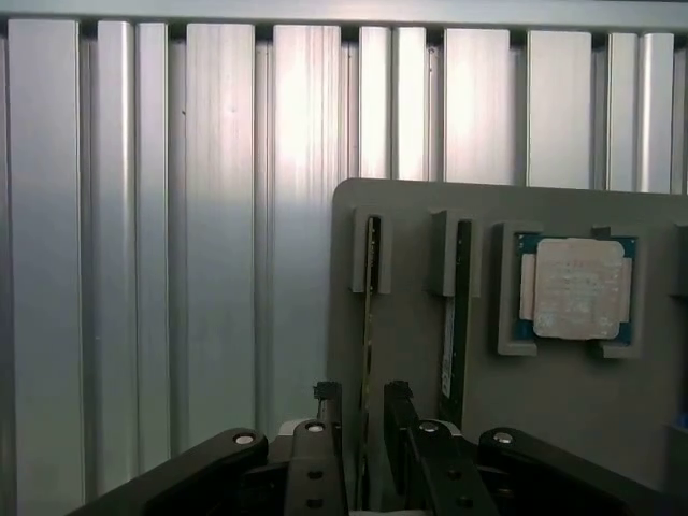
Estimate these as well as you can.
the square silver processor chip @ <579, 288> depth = 0.18 m
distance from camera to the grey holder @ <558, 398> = 0.19 m
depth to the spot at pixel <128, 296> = 0.20 m
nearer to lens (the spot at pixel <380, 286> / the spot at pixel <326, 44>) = the spot at pixel <380, 286>
